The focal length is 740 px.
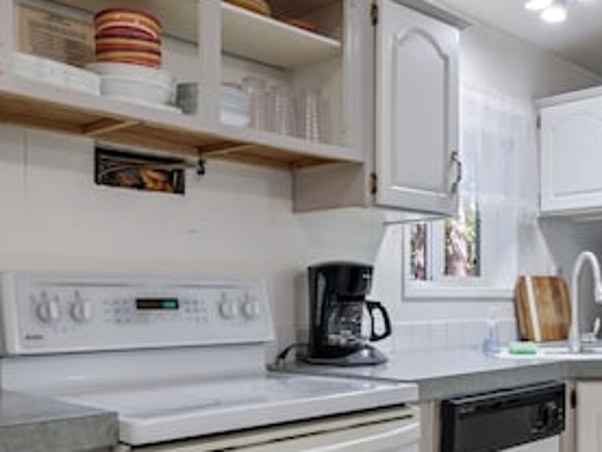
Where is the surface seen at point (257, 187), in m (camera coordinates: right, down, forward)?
(-0.13, -0.11, 2.30)

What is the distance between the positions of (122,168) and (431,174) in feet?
3.19

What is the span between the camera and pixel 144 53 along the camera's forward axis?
5.93ft

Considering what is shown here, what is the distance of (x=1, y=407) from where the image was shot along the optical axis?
4.44ft

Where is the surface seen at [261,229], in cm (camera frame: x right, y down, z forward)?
(-12, 2, 230)

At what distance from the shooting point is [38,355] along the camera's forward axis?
1677 mm

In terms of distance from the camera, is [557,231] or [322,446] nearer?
[322,446]

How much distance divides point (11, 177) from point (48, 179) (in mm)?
88

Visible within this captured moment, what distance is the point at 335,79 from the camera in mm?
2264

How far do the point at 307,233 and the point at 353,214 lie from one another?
23 centimetres

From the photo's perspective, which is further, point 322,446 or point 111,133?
point 111,133

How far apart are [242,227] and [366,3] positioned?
0.76m

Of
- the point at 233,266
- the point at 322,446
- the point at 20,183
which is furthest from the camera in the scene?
the point at 233,266

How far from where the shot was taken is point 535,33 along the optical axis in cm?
324

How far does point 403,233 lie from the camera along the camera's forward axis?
9.03 feet

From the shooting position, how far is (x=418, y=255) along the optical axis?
112 inches

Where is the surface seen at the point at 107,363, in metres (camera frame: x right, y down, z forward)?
(-0.47, 0.34, 1.80)

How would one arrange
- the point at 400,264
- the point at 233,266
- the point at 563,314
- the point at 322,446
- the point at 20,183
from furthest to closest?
the point at 563,314 > the point at 400,264 > the point at 233,266 > the point at 20,183 > the point at 322,446

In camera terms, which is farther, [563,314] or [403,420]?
[563,314]

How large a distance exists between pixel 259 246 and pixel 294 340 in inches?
12.6

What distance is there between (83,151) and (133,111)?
282mm

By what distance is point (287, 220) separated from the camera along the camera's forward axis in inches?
93.7

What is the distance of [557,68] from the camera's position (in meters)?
3.55
